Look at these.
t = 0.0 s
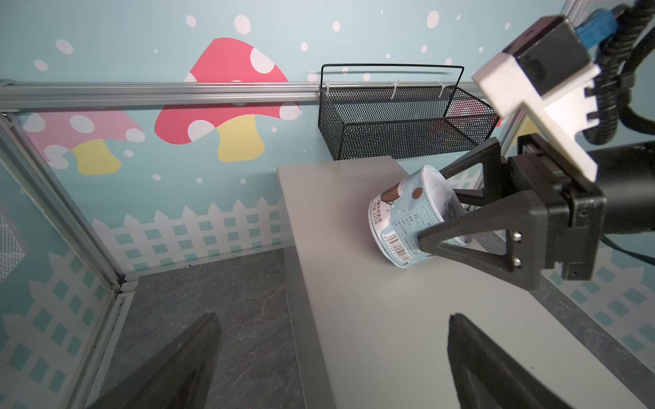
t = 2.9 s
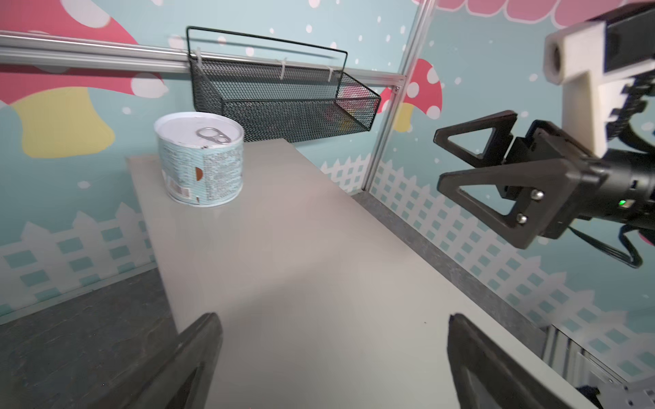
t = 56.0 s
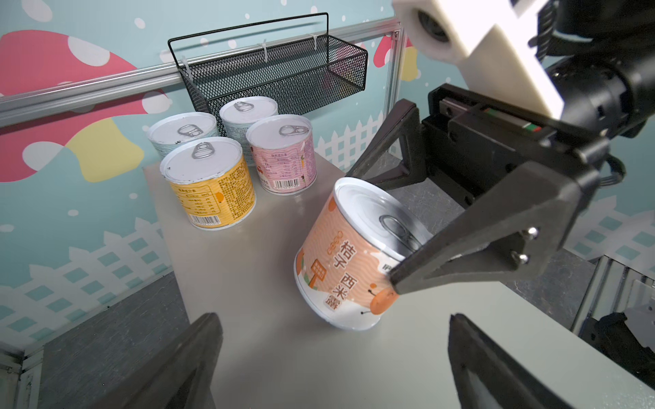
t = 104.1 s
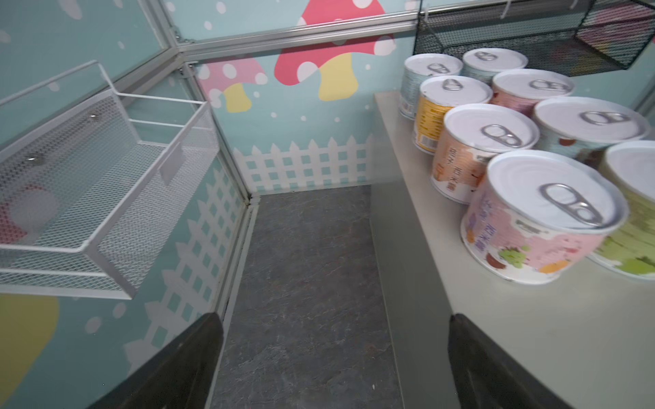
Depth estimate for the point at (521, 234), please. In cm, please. 14.8 centimeters
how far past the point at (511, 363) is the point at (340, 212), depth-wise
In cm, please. 63.7 centimeters
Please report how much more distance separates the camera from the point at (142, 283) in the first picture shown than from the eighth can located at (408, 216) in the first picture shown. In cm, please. 37.6 centimeters
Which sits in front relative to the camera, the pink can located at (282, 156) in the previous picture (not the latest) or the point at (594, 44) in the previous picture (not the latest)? the point at (594, 44) in the previous picture (not the latest)
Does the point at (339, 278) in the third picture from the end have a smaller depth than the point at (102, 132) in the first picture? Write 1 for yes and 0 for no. 1
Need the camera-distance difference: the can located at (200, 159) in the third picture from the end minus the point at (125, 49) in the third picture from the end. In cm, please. -13.5 centimeters
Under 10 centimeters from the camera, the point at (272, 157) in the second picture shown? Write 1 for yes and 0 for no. 0
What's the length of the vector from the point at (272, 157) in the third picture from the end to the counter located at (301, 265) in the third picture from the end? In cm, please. 18.3 centimeters
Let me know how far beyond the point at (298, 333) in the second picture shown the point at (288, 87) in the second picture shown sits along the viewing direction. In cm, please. 37.7 centimeters
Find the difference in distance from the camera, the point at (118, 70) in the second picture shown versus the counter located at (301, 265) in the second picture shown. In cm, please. 16.6 centimeters
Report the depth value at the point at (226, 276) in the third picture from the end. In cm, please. 17.8 centimeters
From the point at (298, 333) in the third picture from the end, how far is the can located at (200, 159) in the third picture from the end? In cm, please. 15.6 centimeters
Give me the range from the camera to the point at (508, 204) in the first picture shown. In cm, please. 14.7 centimeters
